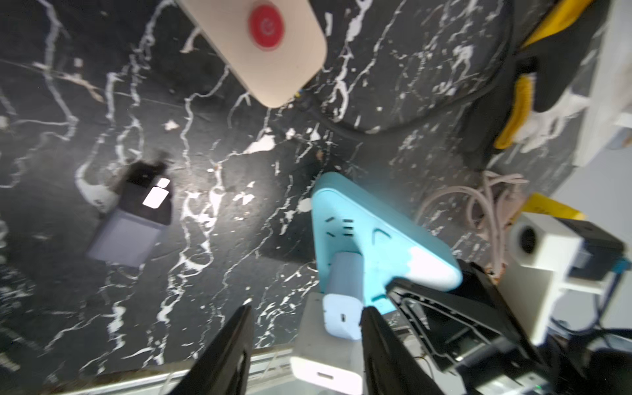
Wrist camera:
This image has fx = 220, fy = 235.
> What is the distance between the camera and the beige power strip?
9.9 cm.
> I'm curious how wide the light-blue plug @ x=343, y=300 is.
Approximately 2.5 cm.
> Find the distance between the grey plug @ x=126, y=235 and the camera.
It's 12.0 cm away.
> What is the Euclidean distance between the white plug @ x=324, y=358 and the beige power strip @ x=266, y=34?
About 18.8 cm, straight-line.
